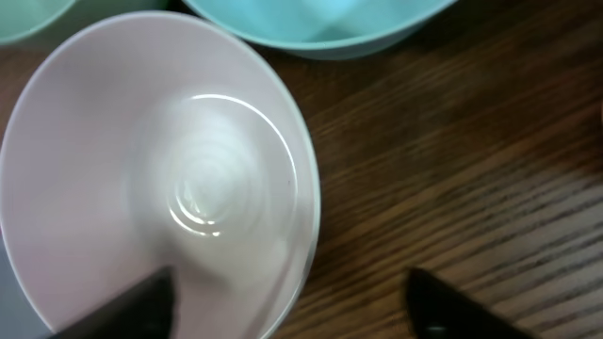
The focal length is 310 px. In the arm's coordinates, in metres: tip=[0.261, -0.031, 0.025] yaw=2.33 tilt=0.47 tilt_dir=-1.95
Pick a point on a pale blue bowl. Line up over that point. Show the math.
Pale blue bowl: pixel (327, 29)
Where the gripper would land: (317, 247)
Offset right in the picture ≈ 0.003 m
Offset up in the picture ≈ 0.093 m
Picture right, in the arm's axes = (cos(yaw), sin(yaw)) = (cos(2.33), sin(2.33)) = (-0.688, 0.725)
Picture up, in the arm's axes = (-sin(yaw), cos(yaw)) = (-0.725, -0.688)
Move = offset right · picture right + offset up · picture up = 0.003 · (-0.688, 0.725) + 0.093 · (-0.725, -0.688) = (-0.069, -0.062) m
Goal = tip + move = (0.261, -0.031) + (-0.069, -0.062) = (0.192, -0.093) m
Length of the move = √((-0.069)² + (-0.062)²) = 0.093 m
Already lined up (within 0.02 m)? 0.093 ≥ 0.02, so no
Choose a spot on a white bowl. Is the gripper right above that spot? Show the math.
White bowl: pixel (160, 173)
Where the gripper would land: (317, 247)
Offset right in the picture ≈ -0.078 m
Offset up in the picture ≈ 0.031 m
Picture right, in the arm's axes = (cos(yaw), sin(yaw)) = (cos(2.33), sin(2.33)) = (-0.688, 0.725)
Picture up, in the arm's axes = (-sin(yaw), cos(yaw)) = (-0.725, -0.688)
Move = offset right · picture right + offset up · picture up = -0.078 · (-0.688, 0.725) + 0.031 · (-0.725, -0.688) = (0.031, -0.078) m
Goal = tip + move = (0.261, -0.031) + (0.031, -0.078) = (0.292, -0.109) m
Length of the move = √(0.031² + (-0.078)²) = 0.084 m
Lined up (within 0.02 m)? 0.084 ≥ 0.02, so no
